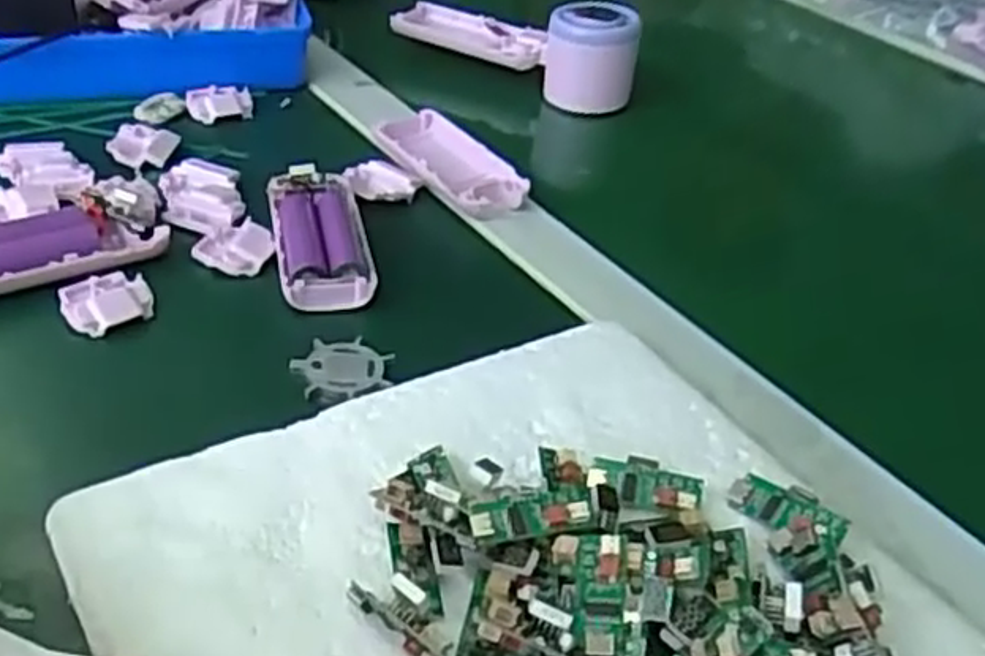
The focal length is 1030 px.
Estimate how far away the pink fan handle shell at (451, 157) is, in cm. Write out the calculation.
Edges: (391, 120), (515, 212)
Real size ≈ 8.6 cm
Size in pixels = √((515 − 391)² + (212 − 120)²) = 154 px
Depth = focal length × real size / size in pixels = 1030 × 8.6 / 154 = 57.5 cm
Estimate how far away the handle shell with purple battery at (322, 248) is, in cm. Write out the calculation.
Edges: (311, 165), (333, 312)
Real size ≈ 7.3 cm
Size in pixels = √((333 − 311)² + (312 − 165)²) = 149 px
Depth = focal length × real size / size in pixels = 1030 × 7.3 / 149 = 50.5 cm
